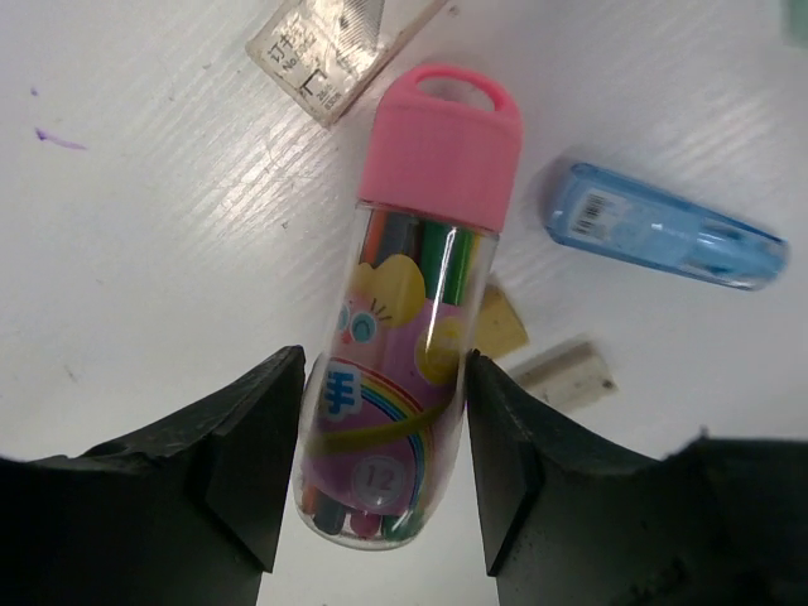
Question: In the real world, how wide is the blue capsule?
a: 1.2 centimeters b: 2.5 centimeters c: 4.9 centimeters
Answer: b

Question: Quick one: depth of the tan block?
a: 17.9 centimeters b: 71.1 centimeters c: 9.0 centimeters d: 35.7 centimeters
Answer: a

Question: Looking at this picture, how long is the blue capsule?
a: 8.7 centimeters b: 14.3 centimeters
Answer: a

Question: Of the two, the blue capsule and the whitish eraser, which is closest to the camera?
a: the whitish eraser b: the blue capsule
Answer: b

